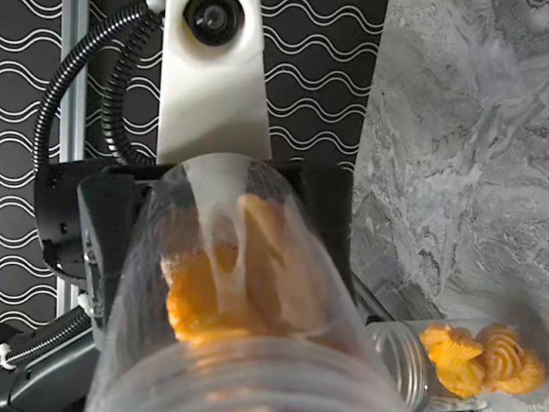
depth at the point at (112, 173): 21.0 cm.
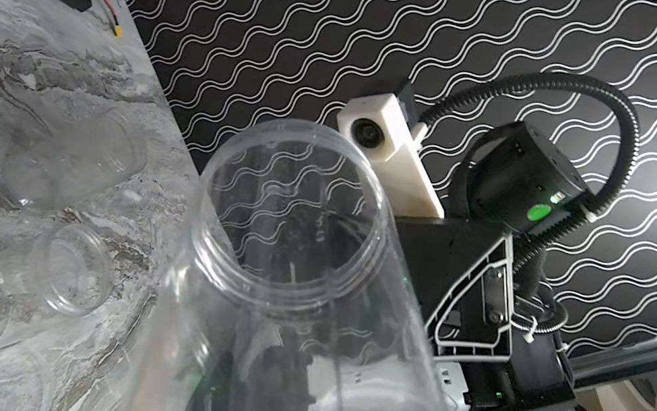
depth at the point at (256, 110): 78.6 cm.
